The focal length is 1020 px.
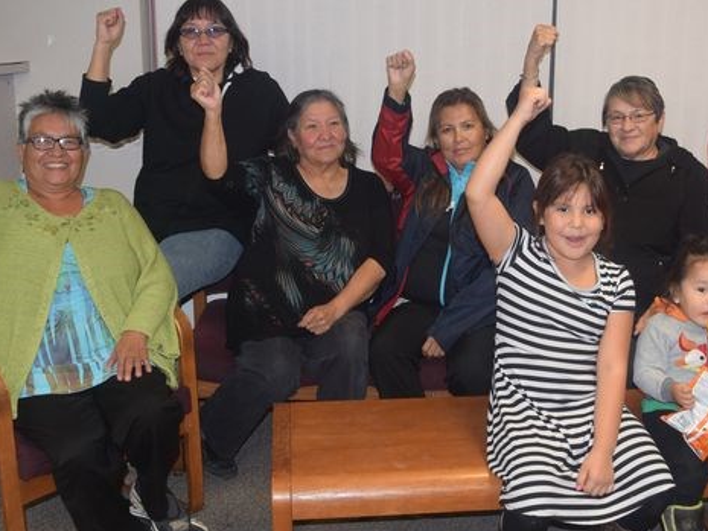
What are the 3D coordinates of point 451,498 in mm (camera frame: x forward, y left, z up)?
(2436, -234, -559)

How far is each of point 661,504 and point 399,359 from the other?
0.95 metres

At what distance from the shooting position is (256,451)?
3465 millimetres

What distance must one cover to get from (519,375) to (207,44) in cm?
165

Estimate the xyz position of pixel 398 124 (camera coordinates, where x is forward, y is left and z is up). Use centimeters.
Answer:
(323, -14, 45)

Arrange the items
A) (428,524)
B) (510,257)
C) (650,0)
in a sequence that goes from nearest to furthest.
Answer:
1. (510,257)
2. (428,524)
3. (650,0)

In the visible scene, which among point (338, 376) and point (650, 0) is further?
point (650, 0)

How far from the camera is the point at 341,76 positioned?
3860mm

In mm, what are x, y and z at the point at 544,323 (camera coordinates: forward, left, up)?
(2476, -467, -142)

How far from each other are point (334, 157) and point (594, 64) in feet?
3.95

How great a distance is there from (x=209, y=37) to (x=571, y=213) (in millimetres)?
1589

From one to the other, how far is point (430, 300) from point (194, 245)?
79cm

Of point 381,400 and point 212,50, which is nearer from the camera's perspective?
point 381,400

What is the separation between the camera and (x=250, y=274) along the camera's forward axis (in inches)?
125

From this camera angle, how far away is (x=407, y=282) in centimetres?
327

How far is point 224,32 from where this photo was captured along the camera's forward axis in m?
3.48

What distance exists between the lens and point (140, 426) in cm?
266

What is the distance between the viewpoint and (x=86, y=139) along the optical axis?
2.84 meters

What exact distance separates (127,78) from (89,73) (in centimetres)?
48

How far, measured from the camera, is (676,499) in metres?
2.53

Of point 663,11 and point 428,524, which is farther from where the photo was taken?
point 663,11

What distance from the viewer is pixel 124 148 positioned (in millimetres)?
4011

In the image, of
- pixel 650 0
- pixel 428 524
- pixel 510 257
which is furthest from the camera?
pixel 650 0
